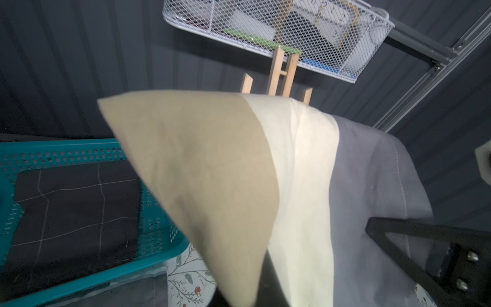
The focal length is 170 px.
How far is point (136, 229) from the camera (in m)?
0.35
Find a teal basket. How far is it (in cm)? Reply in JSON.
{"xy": [162, 242], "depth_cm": 36.1}
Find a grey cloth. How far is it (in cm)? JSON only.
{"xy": [376, 187], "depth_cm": 17.7}
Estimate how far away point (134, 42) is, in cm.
36.4
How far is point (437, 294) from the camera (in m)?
0.12
